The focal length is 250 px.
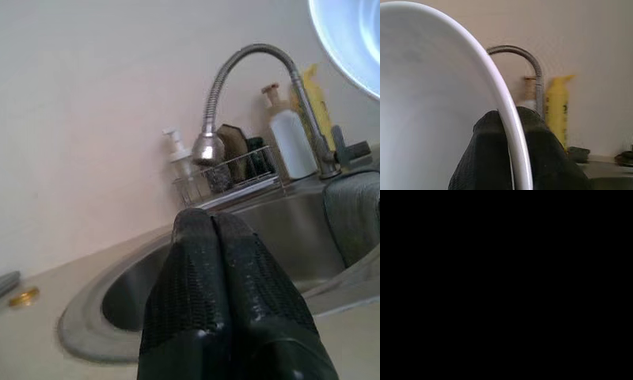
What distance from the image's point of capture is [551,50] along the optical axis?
601 millimetres

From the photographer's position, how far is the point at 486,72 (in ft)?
0.229

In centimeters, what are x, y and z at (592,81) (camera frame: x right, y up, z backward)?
(19.7, 3.0, -58.6)

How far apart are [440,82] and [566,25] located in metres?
0.535

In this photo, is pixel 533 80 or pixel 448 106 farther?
pixel 533 80

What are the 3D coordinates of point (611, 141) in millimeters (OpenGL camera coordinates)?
(239, -107, -582)

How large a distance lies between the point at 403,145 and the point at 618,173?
1.575 ft

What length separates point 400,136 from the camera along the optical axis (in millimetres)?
133

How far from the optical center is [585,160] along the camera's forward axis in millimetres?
551

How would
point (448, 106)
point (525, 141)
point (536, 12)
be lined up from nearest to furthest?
point (525, 141) → point (448, 106) → point (536, 12)

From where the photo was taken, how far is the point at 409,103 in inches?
5.07

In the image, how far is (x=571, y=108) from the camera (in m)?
0.593

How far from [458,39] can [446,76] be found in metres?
0.038

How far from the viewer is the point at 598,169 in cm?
52.0

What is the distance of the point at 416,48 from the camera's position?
0.354ft

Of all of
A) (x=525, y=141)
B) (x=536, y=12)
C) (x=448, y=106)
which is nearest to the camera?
(x=525, y=141)

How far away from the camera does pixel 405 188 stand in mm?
131

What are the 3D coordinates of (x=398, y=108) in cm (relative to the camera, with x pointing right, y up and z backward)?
(-6.0, -0.7, -13.1)

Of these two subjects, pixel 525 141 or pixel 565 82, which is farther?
pixel 565 82

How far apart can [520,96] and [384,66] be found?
1.645 feet

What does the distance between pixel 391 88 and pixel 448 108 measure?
0.036m

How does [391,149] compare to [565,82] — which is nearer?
[391,149]

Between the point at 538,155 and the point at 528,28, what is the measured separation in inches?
22.83
